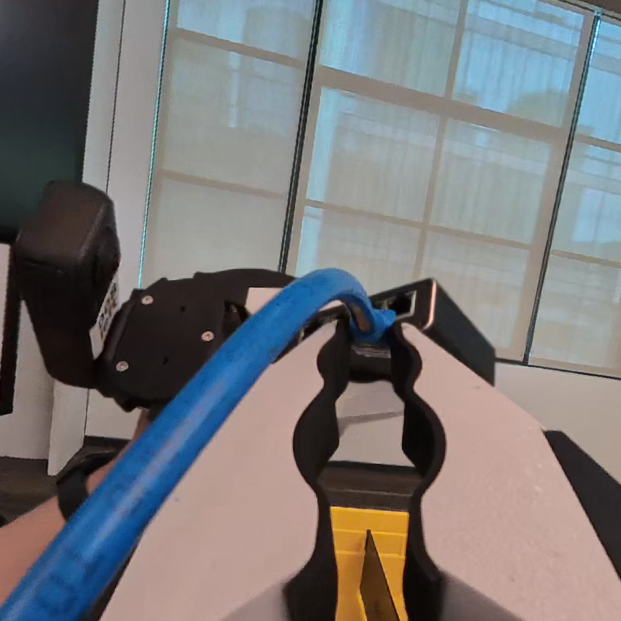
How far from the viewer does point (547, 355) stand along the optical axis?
320.9 centimetres

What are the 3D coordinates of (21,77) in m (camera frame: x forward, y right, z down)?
(1.430, -0.654, -0.527)

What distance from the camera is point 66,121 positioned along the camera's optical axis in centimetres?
144.6

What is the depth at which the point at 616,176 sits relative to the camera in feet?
10.416

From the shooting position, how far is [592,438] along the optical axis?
318.8 centimetres

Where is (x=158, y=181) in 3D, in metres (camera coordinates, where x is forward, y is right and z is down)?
(2.982, -0.740, -0.632)

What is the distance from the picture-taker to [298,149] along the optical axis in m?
3.029

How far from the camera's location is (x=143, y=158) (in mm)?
2901

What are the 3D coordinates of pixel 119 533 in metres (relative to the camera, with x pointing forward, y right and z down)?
(0.058, -0.020, 0.024)

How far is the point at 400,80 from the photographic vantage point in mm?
3047

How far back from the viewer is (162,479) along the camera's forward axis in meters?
0.062

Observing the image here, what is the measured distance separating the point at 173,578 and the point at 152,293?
0.785 ft

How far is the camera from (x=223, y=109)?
2.986 m
